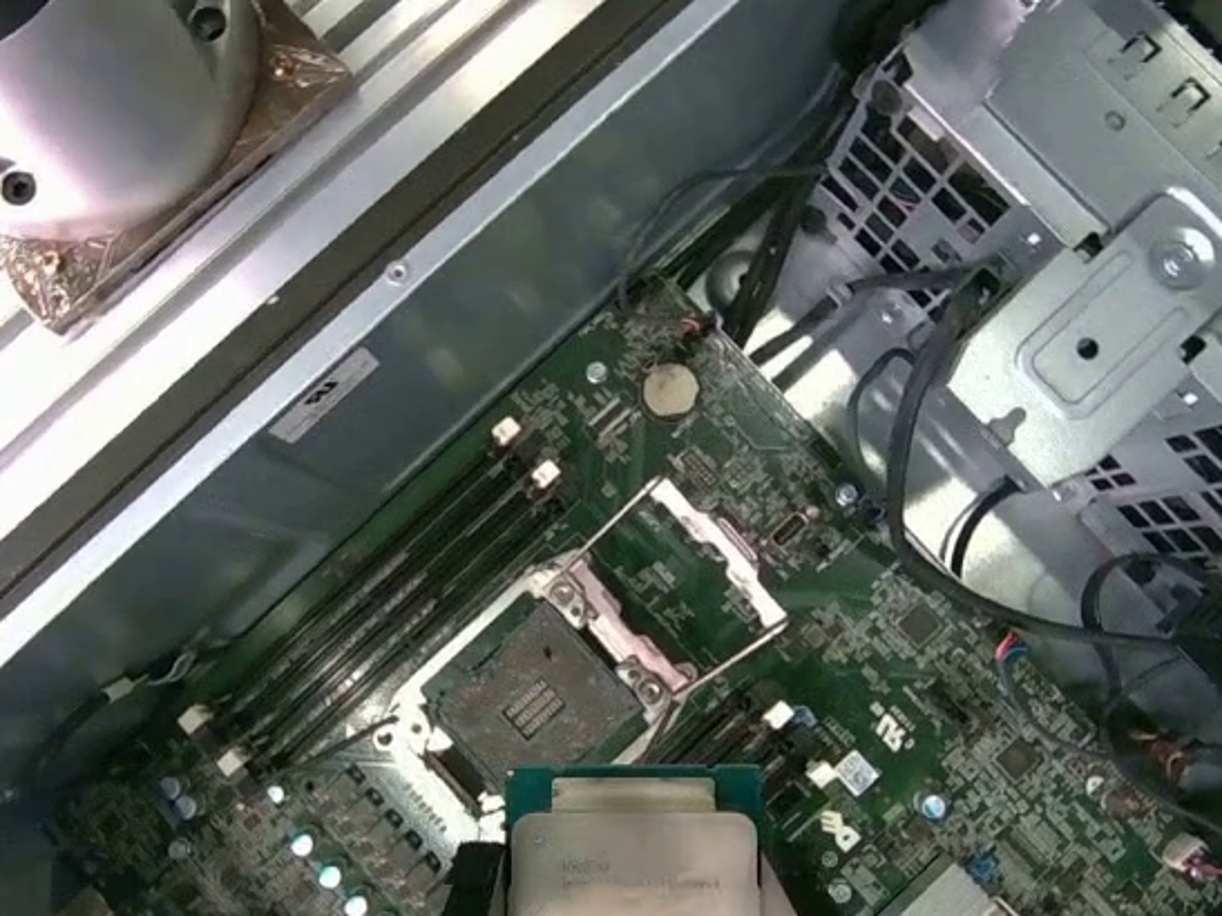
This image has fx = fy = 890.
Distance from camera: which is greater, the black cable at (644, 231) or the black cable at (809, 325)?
The black cable at (809, 325) is the farther one.
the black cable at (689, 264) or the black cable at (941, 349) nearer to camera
The black cable at (941, 349) is closest.
